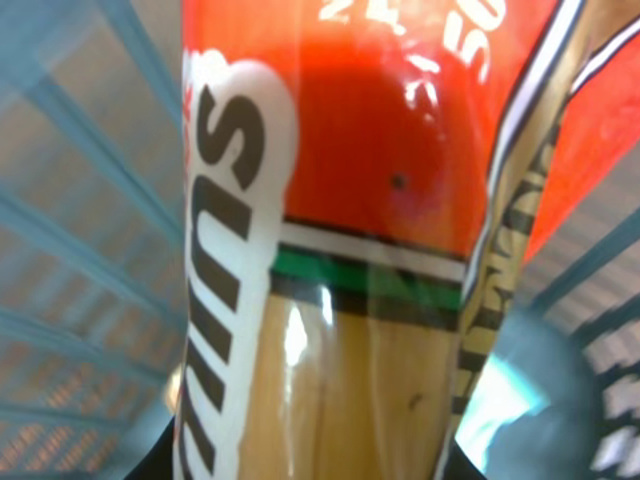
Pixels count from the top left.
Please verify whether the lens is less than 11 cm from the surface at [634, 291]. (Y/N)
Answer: N
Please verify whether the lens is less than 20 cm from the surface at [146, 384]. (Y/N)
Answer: N
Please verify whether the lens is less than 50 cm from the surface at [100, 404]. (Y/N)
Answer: Y
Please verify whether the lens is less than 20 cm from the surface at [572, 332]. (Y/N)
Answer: N
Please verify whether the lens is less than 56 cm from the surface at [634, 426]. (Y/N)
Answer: Y
